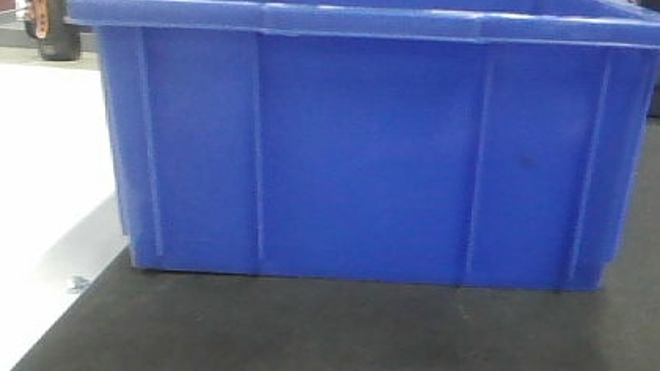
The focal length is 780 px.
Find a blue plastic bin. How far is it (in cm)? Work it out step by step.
Pixel: (371, 124)
Edges: (109, 111), (640, 138)
Size in the image = √((640 - 109)² + (138 - 111)²) = 532 px
Real size ≈ 31.6 cm
Depth = focal length · real size / size in the image = 780 · 31.6 / 532 = 46.3 cm
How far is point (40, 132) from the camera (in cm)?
96.0
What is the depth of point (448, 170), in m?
0.478
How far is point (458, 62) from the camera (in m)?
0.447
